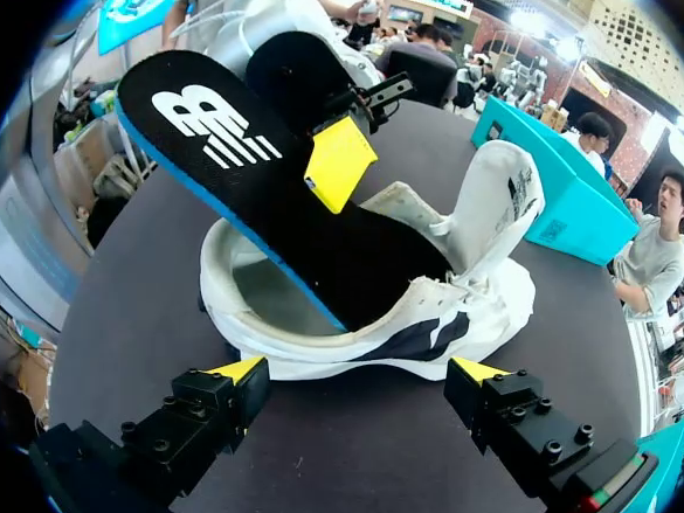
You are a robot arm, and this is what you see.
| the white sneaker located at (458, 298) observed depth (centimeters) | 12.7 |
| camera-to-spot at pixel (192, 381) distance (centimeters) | 6.3 |
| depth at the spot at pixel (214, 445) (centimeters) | 5.0 |
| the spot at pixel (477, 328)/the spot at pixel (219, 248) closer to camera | spot at pixel (219, 248) |
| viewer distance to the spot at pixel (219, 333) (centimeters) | 19.1 |
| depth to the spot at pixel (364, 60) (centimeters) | 19.6 |
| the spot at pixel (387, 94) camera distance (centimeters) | 13.6 |
